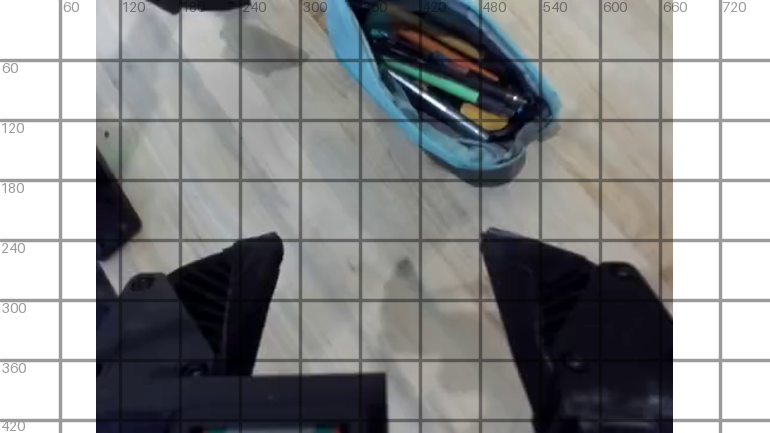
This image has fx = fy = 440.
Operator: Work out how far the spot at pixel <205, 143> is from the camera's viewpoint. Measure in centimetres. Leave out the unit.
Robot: 47.5
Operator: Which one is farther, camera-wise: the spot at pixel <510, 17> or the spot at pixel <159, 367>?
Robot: spot at pixel <510, 17>
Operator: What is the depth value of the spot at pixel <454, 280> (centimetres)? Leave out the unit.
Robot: 40.7
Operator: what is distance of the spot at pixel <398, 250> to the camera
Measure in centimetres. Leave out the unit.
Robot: 42.0
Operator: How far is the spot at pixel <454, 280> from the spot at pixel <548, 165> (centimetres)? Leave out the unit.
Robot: 13.4
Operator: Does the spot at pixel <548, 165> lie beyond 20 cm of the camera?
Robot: Yep.
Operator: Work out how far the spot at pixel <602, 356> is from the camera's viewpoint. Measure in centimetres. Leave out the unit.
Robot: 10.8
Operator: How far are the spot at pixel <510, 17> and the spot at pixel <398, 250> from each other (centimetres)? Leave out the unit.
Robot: 24.4
